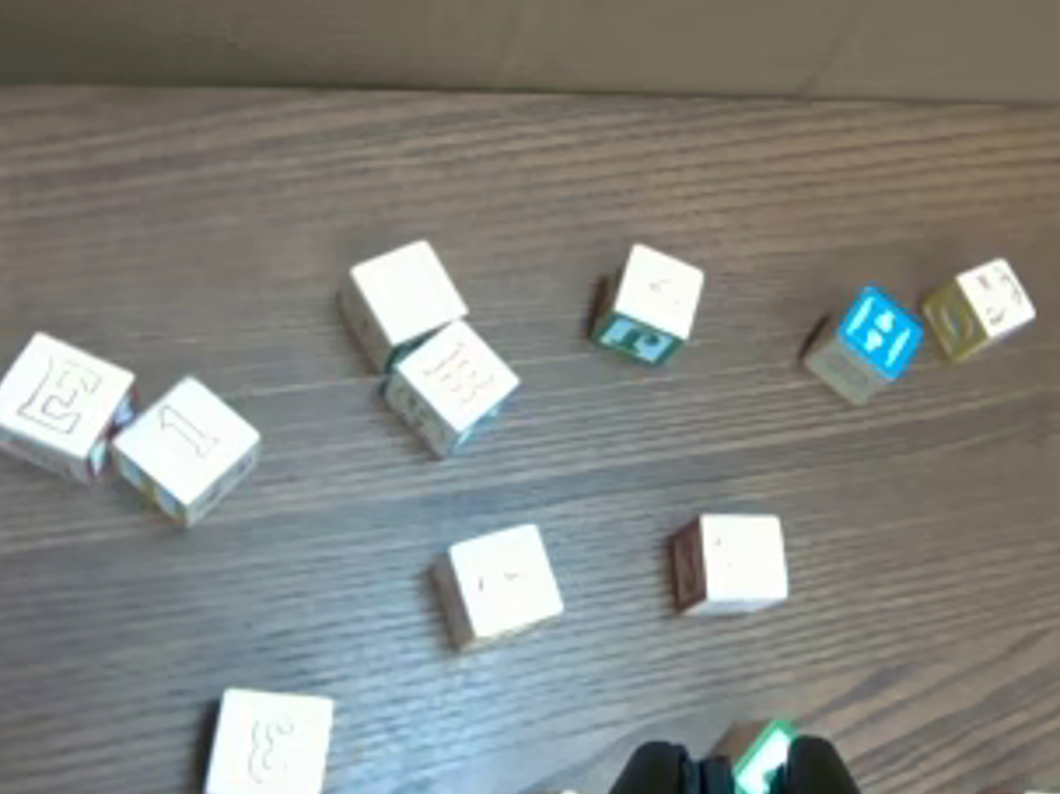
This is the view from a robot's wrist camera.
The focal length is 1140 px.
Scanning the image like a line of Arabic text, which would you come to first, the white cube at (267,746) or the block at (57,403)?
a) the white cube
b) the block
a)
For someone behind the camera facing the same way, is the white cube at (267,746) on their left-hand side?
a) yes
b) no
a)
